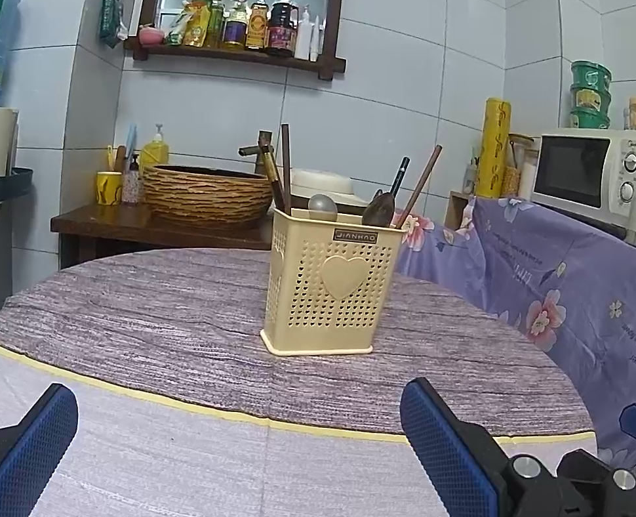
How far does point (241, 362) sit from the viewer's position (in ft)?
1.329

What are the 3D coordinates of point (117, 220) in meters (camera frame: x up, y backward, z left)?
(0.103, -0.960, 0.523)

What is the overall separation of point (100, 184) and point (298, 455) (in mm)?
1143

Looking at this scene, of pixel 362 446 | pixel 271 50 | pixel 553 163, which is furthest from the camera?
pixel 271 50

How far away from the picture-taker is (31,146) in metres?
0.870

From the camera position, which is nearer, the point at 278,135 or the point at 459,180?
the point at 278,135

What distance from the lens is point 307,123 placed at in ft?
4.517

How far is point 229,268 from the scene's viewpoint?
2.338 ft

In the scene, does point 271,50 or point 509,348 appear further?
point 271,50

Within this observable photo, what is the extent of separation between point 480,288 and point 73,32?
1.351 m

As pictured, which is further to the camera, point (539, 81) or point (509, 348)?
point (539, 81)

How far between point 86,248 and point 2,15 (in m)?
0.693

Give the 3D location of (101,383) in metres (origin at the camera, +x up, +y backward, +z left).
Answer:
(-0.113, -0.309, 0.190)

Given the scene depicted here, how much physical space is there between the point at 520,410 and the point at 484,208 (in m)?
0.988

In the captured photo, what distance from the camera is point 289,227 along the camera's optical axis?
401 mm

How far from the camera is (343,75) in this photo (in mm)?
1354

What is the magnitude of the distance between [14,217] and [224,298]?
81.9cm

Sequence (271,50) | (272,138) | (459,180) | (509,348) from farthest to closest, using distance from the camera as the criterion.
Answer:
1. (459,180)
2. (272,138)
3. (271,50)
4. (509,348)

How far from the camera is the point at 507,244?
44.21 inches

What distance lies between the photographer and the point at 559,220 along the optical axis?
0.918m

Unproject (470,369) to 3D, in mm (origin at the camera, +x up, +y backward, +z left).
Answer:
(-138, -483, -202)

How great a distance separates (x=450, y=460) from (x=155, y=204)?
1.049m

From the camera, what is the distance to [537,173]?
113.7 centimetres
